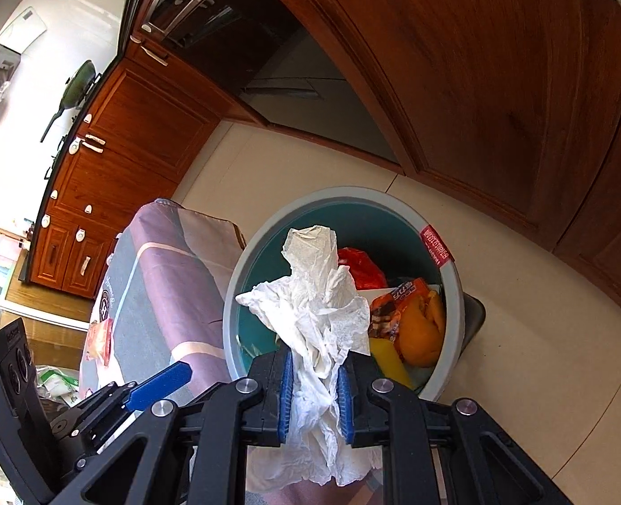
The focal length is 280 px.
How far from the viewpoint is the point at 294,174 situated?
35.89 inches

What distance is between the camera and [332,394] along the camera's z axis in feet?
0.29

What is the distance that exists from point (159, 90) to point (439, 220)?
1.26m

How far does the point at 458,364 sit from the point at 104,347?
26.82 inches

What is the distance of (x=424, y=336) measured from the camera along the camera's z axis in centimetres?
23.6

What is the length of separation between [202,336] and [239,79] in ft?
2.14

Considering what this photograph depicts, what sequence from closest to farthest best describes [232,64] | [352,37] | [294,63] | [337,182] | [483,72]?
[483,72] < [352,37] < [294,63] < [232,64] < [337,182]

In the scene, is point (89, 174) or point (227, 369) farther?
point (89, 174)

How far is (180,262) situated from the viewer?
366mm

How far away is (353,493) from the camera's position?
16.6cm

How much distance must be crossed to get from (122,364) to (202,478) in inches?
15.35

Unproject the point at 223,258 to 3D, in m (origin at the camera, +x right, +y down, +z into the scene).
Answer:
(-0.165, 0.010, 0.501)

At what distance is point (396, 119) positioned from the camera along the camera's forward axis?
0.40 metres

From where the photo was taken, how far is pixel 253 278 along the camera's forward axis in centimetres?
29.8

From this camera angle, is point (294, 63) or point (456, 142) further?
point (294, 63)

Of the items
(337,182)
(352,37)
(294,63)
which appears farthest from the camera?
(337,182)

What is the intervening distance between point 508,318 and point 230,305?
0.53 m

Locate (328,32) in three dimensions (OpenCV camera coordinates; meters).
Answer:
(0.022, -0.273, 0.262)

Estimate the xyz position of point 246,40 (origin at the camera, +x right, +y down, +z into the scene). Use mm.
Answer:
(-114, -382, 377)

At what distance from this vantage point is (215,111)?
116.2cm

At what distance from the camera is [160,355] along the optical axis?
0.812 ft

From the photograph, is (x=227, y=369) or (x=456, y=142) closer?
(x=227, y=369)

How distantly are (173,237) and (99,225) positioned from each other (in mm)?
1071
